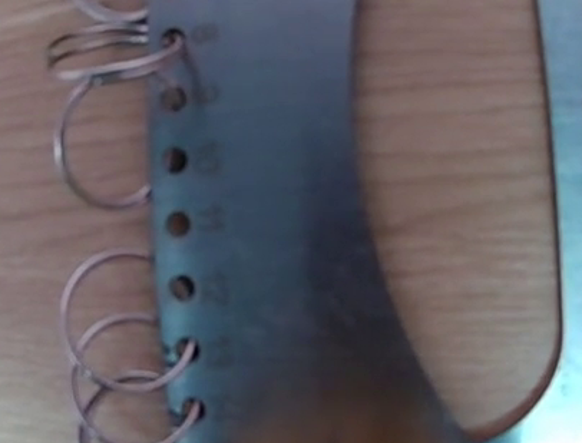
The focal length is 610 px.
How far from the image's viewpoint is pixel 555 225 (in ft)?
0.291

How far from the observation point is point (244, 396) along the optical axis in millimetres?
96

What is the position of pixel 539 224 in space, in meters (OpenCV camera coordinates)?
(0.039, 0.000, 0.089)

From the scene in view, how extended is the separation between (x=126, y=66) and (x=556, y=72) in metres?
0.072

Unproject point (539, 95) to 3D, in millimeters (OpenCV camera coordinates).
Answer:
(39, -20, 89)

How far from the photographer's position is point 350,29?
0.093 m

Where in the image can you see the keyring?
(105, 72)

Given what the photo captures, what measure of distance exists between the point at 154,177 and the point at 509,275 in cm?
6.0

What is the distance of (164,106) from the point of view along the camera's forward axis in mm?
99

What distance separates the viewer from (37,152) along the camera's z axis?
10.4cm

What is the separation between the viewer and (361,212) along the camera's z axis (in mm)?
93

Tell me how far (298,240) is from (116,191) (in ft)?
0.108

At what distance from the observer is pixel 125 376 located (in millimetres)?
101

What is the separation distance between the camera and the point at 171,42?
3.88 inches

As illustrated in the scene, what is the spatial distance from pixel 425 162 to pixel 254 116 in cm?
2.8
